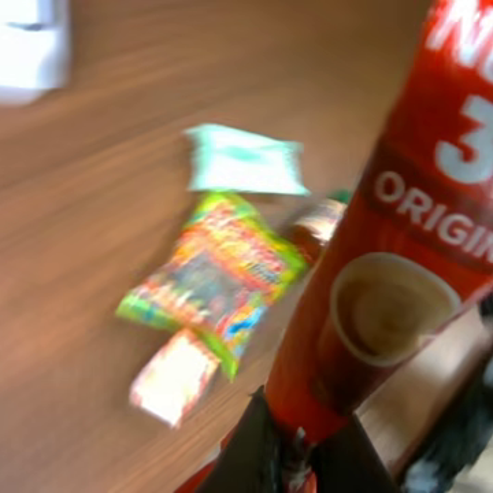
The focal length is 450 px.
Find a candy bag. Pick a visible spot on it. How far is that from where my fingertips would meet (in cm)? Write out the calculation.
Where the fingertips would meet: pixel (301, 404), depth ≈ 9.5 cm
Candy bag: pixel (232, 267), depth ≈ 46.8 cm
Forward = object depth − fingertip depth = 46.8 − 9.5 = 37.3 cm
Right of the fingertips ≈ -7.7 cm
Down from the fingertips ≈ -1.3 cm
Total distance = √(forward² + right² + down²) = √(37.3² + (-7.7)² + (-1.3)²) = 38.1 cm
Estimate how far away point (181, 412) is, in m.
0.413
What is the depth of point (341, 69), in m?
0.656
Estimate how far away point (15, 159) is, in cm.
42.4
